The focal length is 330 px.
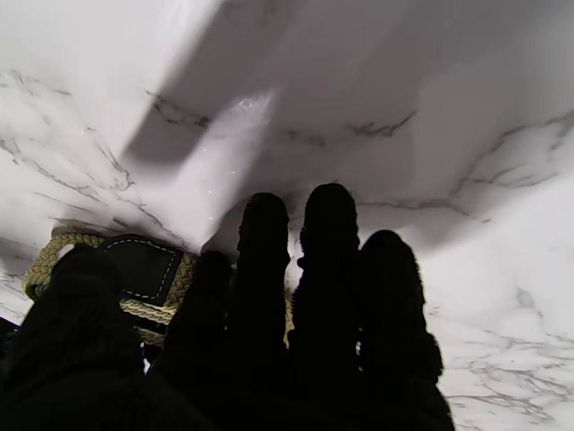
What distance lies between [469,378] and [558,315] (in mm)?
92

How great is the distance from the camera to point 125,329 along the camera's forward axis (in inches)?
2.95

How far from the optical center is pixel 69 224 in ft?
0.54

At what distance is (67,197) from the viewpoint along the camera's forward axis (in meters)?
0.15

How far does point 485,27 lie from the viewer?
8.0cm

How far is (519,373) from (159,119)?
0.24 m

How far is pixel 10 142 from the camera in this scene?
4.91 inches

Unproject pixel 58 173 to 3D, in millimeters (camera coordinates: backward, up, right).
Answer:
(-135, 19, -102)

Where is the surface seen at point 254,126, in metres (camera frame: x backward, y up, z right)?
(-0.105, 0.029, -0.011)

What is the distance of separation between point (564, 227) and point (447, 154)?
0.05 metres

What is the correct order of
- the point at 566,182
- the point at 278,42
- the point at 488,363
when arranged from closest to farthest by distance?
the point at 278,42, the point at 566,182, the point at 488,363

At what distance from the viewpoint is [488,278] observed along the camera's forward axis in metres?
0.15

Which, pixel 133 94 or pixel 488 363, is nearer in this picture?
pixel 133 94

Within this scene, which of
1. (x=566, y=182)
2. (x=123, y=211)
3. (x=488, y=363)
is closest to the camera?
(x=566, y=182)

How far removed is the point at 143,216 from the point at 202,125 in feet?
0.22

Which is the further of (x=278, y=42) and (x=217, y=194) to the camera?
(x=217, y=194)

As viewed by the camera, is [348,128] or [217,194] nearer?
[348,128]

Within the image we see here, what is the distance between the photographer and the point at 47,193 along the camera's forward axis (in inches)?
5.77

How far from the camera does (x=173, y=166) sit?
12.3 centimetres

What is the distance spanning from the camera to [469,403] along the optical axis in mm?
261

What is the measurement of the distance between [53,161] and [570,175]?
18.4 cm

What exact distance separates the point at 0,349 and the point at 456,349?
0.29m

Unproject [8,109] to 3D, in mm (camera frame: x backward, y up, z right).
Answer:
(-112, 41, -106)
